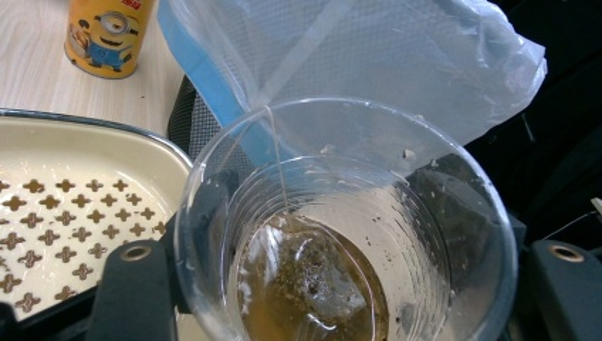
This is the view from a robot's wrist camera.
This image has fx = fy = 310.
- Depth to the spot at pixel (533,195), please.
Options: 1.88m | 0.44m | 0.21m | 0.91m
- 1.88m
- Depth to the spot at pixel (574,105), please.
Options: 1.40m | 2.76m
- 1.40m
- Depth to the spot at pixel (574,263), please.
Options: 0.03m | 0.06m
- 0.06m
